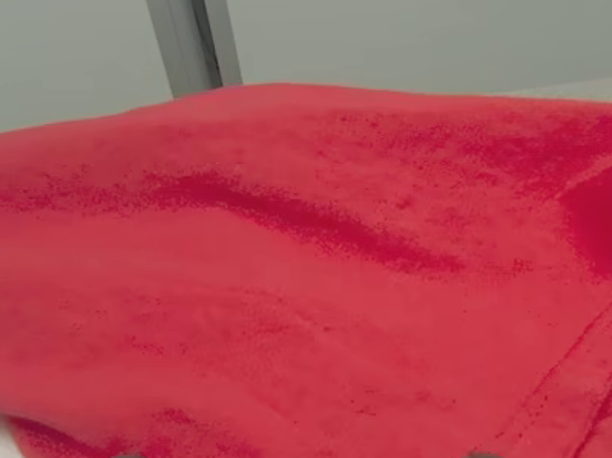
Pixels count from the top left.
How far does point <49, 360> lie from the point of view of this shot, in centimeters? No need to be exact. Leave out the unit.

19

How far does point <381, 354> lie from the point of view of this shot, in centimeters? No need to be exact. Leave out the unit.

18

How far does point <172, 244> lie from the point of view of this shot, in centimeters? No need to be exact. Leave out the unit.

23

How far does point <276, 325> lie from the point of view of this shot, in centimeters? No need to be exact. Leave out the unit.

19

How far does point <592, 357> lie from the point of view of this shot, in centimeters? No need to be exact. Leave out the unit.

18

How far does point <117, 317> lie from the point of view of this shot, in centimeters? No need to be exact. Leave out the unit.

20

